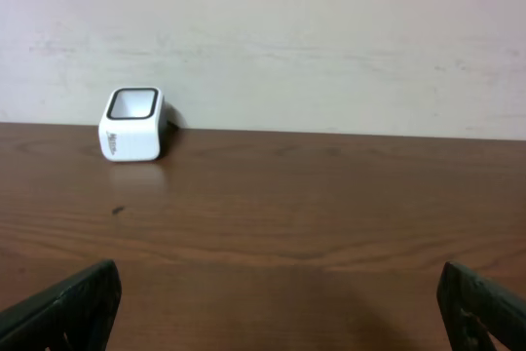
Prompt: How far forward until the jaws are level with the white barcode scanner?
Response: About 38.9 centimeters

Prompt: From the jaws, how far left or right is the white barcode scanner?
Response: Left: 21.4 centimeters

